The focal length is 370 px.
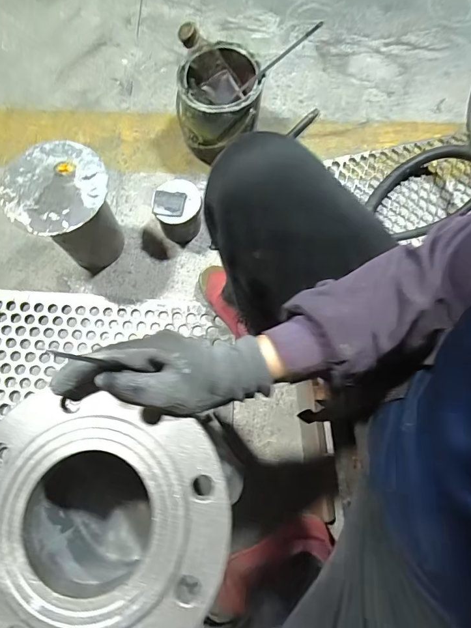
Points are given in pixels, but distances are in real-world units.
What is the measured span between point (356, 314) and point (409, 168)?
58.1cm

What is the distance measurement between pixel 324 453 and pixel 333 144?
61.1cm

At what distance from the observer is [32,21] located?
79.6cm

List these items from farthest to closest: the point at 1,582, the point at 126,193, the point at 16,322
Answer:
the point at 126,193 → the point at 16,322 → the point at 1,582

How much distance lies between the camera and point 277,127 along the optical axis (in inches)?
31.89

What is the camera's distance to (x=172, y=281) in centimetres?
70.8

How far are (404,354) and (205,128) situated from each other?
549 millimetres

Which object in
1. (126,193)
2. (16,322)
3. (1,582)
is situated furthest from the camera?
(126,193)

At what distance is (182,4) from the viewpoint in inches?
31.59

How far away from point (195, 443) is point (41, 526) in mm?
154

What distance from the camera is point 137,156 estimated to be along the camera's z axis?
75.8 cm

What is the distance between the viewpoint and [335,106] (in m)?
0.79

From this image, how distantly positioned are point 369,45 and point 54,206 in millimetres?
759

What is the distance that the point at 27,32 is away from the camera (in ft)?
2.60

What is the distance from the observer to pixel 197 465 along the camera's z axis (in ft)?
0.98

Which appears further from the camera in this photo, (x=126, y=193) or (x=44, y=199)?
(x=126, y=193)

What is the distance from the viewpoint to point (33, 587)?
273 mm

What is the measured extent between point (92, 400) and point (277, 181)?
25.0 cm

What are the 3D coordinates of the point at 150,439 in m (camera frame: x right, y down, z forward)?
(-0.070, 0.101, 0.302)

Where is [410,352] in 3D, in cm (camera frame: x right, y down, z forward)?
(14.7, 3.1, 32.5)

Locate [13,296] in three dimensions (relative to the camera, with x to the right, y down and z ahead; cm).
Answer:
(-42.3, -3.5, 67.4)

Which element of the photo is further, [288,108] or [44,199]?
[288,108]

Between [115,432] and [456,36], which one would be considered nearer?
[115,432]
